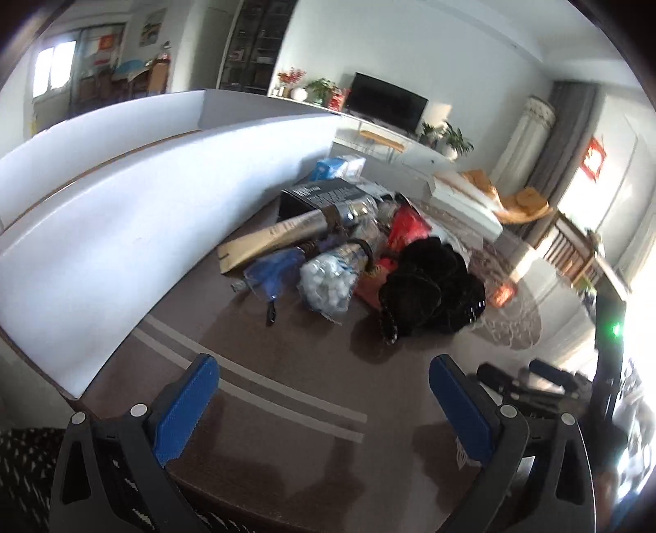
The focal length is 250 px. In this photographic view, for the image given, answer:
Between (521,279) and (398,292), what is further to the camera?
(521,279)

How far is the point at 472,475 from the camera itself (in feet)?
0.384

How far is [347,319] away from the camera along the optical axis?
192mm

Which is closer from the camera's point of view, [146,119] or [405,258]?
[405,258]

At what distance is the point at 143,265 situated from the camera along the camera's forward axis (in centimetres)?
12.4

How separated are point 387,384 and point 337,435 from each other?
5.2cm

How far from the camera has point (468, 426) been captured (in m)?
0.067

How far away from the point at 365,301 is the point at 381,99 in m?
3.079

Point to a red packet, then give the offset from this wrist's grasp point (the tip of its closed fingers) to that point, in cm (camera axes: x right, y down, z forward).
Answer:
(406,229), offset (8.2, -8.8, 10.1)

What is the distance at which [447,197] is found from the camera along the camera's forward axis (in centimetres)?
50.6

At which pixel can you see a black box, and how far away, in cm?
[323,196], 24.9 cm

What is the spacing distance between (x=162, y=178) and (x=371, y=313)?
0.583 feet

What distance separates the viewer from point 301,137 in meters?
0.269

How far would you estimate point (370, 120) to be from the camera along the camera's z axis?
98.74 inches

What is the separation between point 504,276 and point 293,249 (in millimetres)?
374

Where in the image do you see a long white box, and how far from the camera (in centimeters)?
(122, 213), 9.1 centimeters

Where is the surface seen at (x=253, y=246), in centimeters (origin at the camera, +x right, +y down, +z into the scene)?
(-5.3, -3.0, 19.0)

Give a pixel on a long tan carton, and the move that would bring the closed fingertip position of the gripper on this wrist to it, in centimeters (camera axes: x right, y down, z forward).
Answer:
(271, 242), offset (-3.8, -6.7, 6.0)

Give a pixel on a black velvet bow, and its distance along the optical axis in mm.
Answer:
(429, 287), 168 mm

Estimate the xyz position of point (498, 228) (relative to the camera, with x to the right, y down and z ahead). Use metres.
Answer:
(0.438, -0.139, 0.500)

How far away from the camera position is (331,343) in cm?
17.2

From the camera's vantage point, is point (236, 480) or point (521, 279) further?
point (521, 279)
